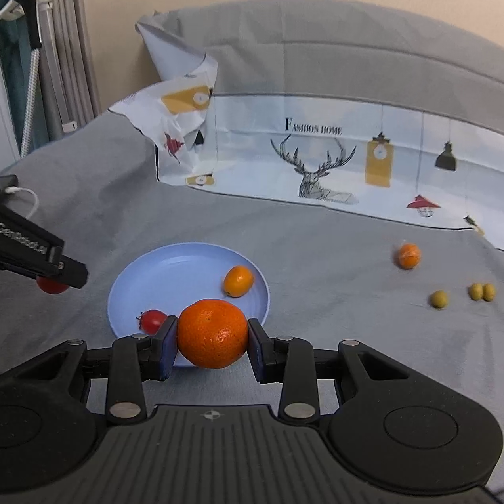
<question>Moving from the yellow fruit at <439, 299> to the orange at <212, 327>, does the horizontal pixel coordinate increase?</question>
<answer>no</answer>
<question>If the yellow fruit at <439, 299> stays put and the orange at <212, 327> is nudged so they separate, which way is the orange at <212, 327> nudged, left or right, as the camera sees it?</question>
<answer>left</answer>
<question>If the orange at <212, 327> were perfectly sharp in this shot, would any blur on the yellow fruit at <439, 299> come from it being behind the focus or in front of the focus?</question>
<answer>behind the focus</answer>
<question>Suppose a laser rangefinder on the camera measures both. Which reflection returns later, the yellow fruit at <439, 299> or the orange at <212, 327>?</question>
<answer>the yellow fruit</answer>
